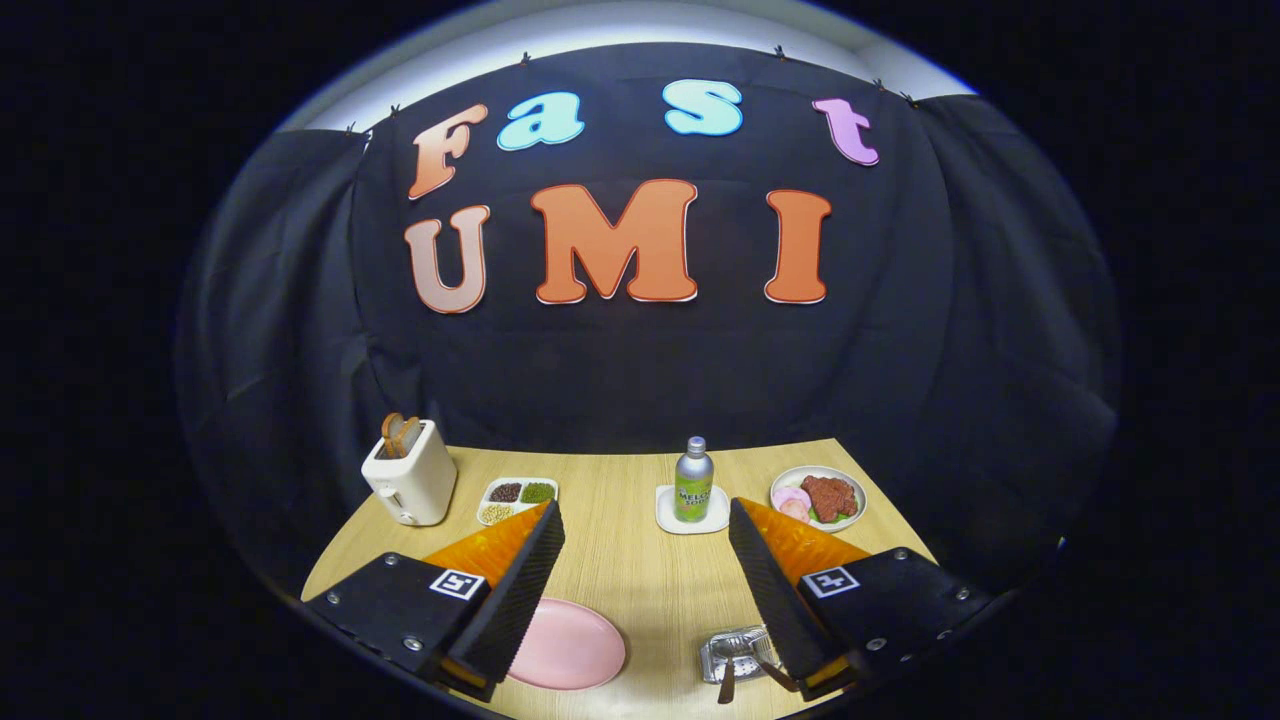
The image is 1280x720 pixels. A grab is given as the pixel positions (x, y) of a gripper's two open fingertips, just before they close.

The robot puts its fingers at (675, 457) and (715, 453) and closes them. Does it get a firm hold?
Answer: Yes

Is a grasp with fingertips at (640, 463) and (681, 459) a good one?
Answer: No

